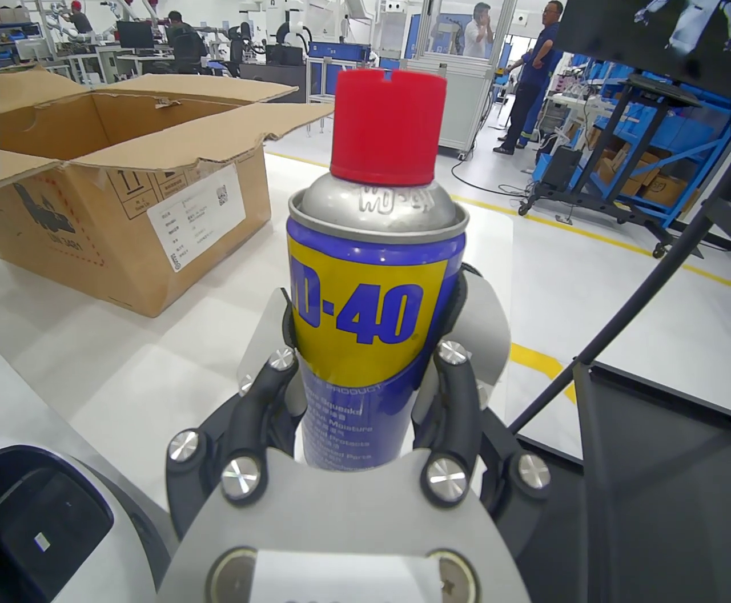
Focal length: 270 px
Imagine someone sliding the red cap near (386,126) over to the cardboard box near (130,187). Right or left, in the image?

left

Does the red cap near (386,126) exceed the width that fits between gripper fingers opened to 1cm?

yes

Would getting the red cap near (386,126) to the cardboard box near (130,187) involve moving it closer to the camera or farther from the camera?

farther

To get to the spray can near (374,235), does the red cap near (386,126) need to travel up or down in the frame?

down

